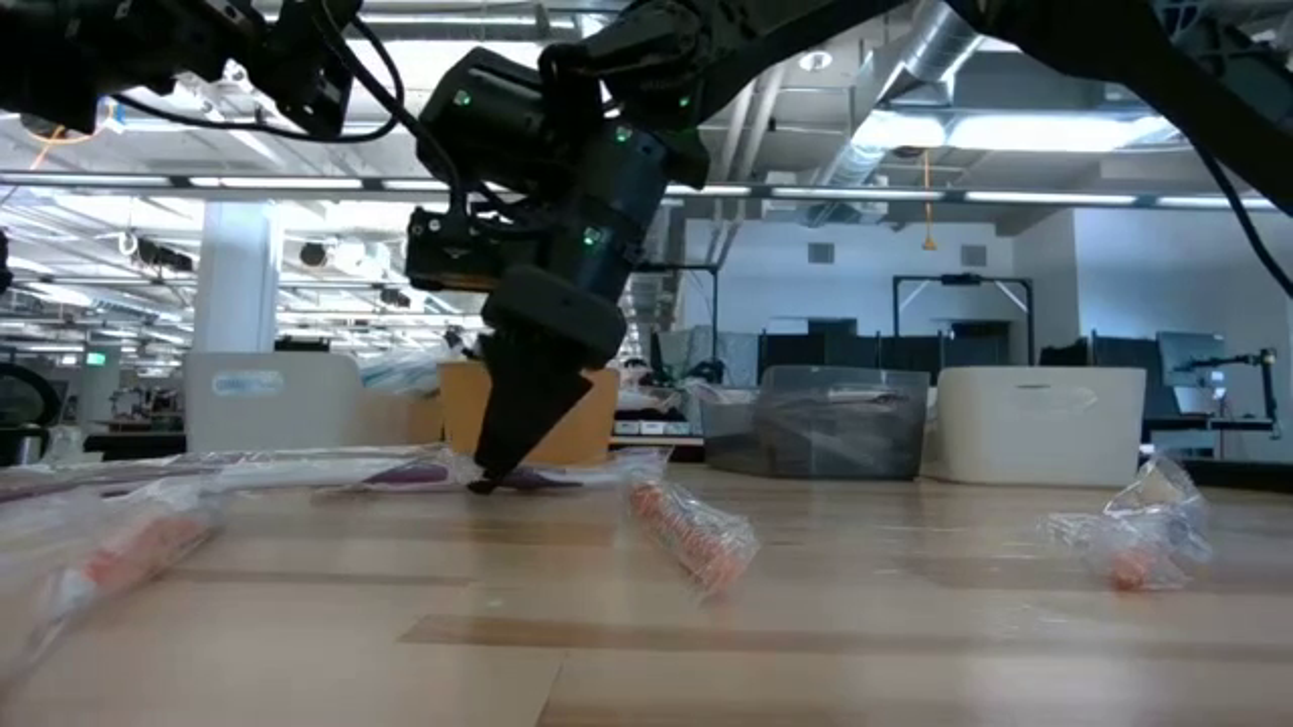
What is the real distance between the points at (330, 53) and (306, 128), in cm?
5.6
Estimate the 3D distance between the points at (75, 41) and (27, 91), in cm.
6.2
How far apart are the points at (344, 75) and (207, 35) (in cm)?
8.8
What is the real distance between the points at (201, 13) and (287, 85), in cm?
4.9
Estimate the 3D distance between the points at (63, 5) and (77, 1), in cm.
1.2
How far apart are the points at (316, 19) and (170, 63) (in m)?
0.09
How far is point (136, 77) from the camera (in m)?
0.37
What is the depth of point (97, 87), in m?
0.38
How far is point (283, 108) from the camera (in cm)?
38.9
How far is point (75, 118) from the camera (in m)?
0.39
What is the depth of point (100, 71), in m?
0.37
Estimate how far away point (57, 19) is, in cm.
34.9
